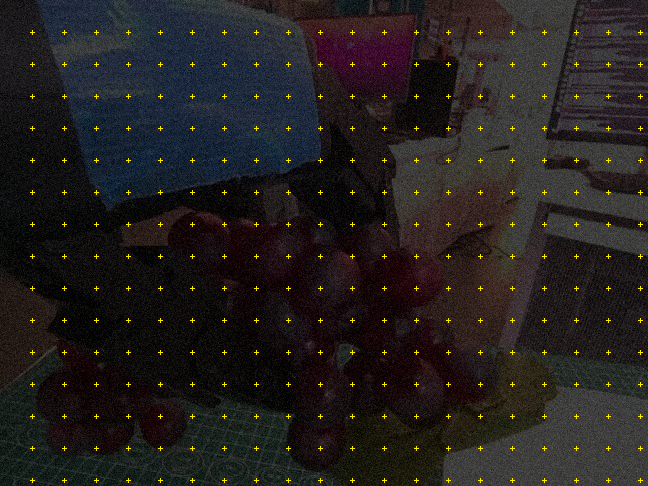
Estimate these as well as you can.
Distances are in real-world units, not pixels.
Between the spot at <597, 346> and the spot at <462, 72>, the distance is 4 ft.
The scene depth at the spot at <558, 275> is 5 ft.
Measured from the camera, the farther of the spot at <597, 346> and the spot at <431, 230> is the spot at <431, 230>.
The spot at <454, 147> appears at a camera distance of 7 ft.
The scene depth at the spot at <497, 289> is 7 ft.
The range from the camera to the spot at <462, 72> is 6 ft.
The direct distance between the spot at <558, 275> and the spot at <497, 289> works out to 3 ft.
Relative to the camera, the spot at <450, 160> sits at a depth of 7 ft.
